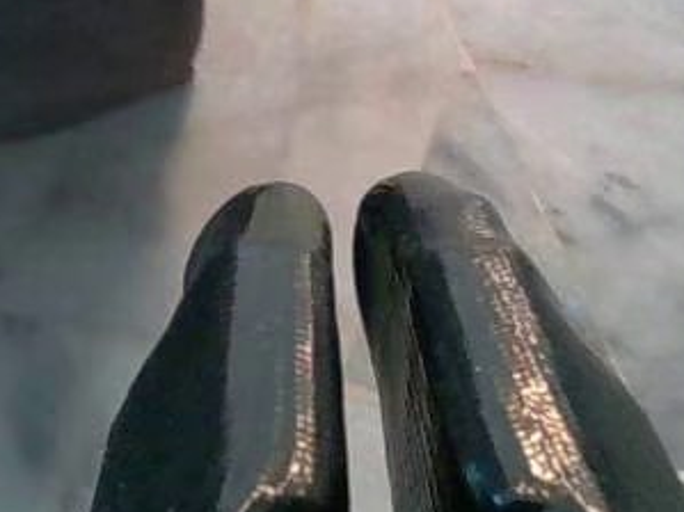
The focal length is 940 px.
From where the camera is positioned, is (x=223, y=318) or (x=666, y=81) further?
(x=666, y=81)

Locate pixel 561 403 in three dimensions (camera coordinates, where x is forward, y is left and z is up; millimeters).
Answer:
(65, -15, -10)

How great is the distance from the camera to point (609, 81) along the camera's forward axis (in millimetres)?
617

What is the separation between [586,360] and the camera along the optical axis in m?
0.071

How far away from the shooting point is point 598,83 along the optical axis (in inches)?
24.33

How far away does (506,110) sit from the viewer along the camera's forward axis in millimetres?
622

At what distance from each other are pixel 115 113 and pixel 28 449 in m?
0.243

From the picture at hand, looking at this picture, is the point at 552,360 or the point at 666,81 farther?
the point at 666,81

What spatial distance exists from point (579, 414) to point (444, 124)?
0.572 metres

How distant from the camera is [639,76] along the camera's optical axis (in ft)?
2.022

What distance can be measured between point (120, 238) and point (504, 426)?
0.602 metres

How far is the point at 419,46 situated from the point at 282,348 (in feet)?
1.901

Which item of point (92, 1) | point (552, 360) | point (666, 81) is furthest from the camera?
point (666, 81)

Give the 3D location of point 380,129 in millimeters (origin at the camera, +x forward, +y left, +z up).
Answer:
(628, -26, 88)

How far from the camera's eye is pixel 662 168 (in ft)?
2.023

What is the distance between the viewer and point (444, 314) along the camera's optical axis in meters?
0.071

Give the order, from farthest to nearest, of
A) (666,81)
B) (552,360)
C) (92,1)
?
(666,81)
(92,1)
(552,360)

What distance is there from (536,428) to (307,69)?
0.586 metres

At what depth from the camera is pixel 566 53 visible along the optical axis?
2.031ft

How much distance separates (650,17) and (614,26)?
0.080ft

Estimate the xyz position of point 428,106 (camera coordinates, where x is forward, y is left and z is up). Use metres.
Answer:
(0.626, -0.058, 0.103)

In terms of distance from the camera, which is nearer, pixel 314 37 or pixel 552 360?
pixel 552 360

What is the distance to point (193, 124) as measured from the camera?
63.7 centimetres
